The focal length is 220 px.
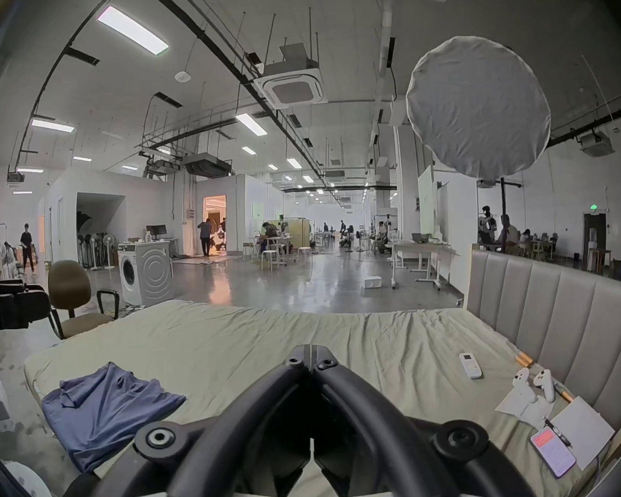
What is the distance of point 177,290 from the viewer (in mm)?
3355

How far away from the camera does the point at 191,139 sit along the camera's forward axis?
6851 millimetres

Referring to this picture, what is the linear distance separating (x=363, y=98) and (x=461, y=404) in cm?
745.4

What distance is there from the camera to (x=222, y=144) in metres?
7.280

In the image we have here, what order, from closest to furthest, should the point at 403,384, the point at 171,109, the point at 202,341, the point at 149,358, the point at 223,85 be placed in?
the point at 403,384 → the point at 149,358 → the point at 202,341 → the point at 223,85 → the point at 171,109

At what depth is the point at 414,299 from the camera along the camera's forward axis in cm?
272.5

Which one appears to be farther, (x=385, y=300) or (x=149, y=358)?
(x=385, y=300)

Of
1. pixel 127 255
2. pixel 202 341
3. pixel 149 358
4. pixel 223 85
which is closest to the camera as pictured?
pixel 149 358

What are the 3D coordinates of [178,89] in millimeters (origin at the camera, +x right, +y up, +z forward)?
(-3853, 4661, 4526)

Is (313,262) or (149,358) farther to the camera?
(313,262)

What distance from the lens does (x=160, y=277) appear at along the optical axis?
249.7 centimetres

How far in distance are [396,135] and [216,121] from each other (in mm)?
5828

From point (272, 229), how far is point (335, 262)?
8.029 feet

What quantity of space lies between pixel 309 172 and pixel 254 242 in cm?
337.5

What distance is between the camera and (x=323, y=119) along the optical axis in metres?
7.014

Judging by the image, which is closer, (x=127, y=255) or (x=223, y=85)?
(x=127, y=255)

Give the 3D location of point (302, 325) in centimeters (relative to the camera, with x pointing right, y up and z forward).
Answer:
(-3.7, -37.4, 102.8)

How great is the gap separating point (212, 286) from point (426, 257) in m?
4.744

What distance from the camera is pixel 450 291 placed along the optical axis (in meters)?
2.932

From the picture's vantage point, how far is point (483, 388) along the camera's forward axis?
42.4 cm

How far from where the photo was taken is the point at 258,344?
2.699 ft

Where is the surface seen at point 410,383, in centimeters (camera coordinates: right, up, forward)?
(30.3, -40.6, 53.5)

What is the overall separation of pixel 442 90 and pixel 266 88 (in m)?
3.069
